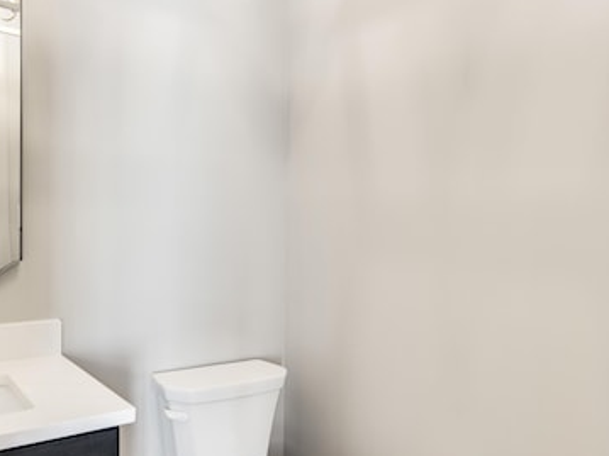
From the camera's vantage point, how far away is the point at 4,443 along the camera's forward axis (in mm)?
891

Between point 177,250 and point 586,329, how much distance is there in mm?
1173

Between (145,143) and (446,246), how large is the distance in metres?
0.99

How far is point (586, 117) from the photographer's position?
4.31ft

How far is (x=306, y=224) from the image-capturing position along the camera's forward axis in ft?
6.59

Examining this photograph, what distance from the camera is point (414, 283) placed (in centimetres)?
164

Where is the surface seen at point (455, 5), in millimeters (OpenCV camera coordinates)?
(401, -612, 1566)

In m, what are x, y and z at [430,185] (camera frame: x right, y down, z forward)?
(0.35, -0.12, 1.61)

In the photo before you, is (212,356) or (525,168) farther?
(212,356)

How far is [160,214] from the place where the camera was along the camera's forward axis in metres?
1.73

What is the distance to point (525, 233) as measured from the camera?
141 centimetres

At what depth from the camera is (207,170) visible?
1.86 metres

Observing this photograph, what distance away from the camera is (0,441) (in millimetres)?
886

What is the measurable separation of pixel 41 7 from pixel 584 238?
5.12 feet

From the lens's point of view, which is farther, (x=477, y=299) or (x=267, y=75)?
(x=267, y=75)

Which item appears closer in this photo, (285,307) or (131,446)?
(131,446)

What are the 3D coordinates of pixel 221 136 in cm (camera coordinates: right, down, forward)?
(-31, -33, 190)

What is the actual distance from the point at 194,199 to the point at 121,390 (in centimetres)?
70

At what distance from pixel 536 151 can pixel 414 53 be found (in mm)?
486

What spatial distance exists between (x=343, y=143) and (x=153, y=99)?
67 cm

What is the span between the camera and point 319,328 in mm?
1948
